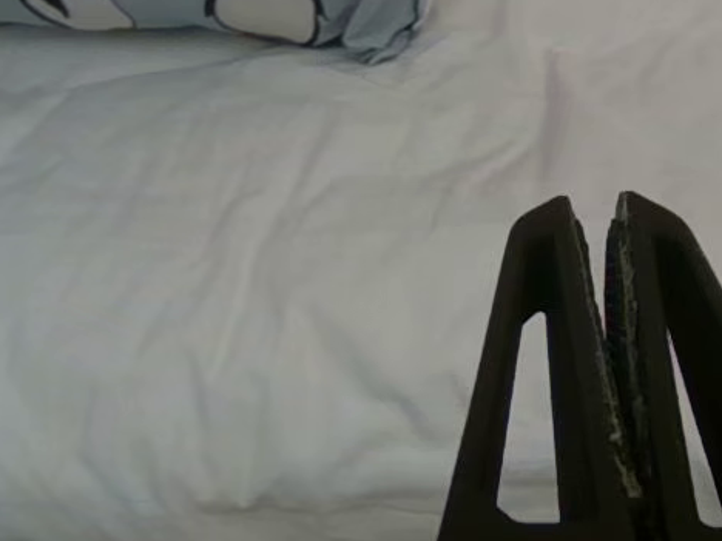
For the log: distance between the spot at pixel [293, 304] and the spot at pixel [193, 284] (m)? Leave out the unit.
Answer: 0.053
For the log: distance between the spot at pixel [563, 22] and the spot at pixel [448, 124] (m)? Leave out the unit.
Answer: 0.133
For the log: distance between the spot at pixel [107, 381] and the spot at pixel [284, 205] (m)? Leave out the unit.
Answer: 0.128
